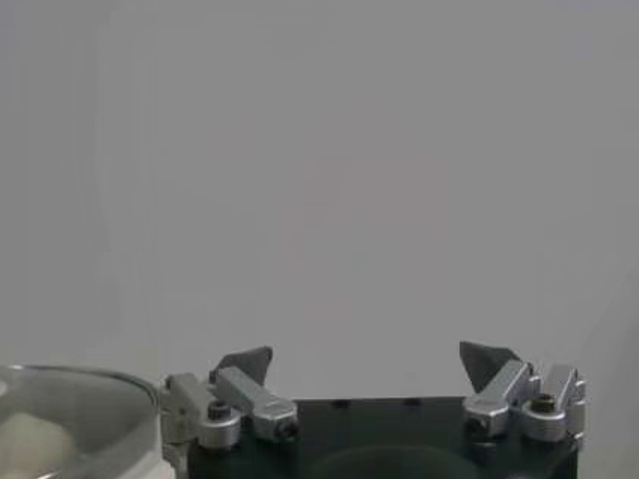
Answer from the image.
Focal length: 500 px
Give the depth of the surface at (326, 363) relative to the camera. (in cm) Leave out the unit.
60.8
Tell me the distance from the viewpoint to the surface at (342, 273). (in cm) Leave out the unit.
60.9
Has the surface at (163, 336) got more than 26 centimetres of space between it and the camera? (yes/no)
yes
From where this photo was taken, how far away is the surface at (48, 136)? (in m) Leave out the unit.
0.656
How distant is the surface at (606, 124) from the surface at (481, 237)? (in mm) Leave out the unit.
204
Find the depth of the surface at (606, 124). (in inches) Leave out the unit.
22.7
